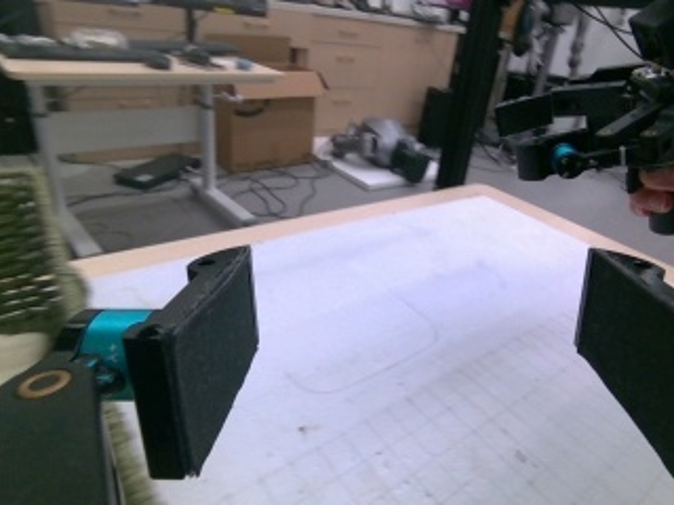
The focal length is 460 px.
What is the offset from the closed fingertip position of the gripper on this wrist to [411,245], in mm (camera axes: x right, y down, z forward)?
(73, -16, 442)

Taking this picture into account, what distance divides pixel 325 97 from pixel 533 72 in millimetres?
1790

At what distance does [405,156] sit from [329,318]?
2.310 m

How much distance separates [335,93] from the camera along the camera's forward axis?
304.7 centimetres

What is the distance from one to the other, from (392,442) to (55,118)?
1799 mm

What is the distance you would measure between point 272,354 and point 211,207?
1.874m

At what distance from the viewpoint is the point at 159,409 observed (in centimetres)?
7.0

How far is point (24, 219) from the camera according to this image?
336 mm

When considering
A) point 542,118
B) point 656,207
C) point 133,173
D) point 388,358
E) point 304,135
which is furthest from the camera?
point 304,135

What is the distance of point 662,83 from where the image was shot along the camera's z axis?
9.56 inches

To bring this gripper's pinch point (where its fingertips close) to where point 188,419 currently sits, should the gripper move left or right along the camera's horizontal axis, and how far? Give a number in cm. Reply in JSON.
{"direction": "left", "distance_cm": 4.1}

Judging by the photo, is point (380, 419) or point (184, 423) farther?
point (380, 419)

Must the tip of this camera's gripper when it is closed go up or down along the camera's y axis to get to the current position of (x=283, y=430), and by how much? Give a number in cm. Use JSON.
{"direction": "down", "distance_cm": 11.0}

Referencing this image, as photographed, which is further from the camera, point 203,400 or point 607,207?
point 607,207

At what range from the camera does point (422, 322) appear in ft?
1.380

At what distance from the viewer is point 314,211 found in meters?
2.232

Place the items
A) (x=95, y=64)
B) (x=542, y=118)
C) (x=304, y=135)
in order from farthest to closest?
(x=304, y=135), (x=95, y=64), (x=542, y=118)

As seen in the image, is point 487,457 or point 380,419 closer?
point 487,457

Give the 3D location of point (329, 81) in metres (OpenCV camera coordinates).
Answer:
(-0.042, -1.115, 2.981)

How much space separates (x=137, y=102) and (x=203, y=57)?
72.6 cm

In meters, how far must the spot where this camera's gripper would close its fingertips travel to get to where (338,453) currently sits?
0.218

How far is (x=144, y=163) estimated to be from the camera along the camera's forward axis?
96.58 inches

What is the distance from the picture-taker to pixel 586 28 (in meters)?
3.344

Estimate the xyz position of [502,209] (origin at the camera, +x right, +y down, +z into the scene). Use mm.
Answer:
(260, -68, 698)

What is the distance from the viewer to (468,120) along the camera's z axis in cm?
152.5

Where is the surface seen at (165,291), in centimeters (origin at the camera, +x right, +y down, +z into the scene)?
(-15.5, 3.6, 43.0)

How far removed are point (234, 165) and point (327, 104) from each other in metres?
0.867
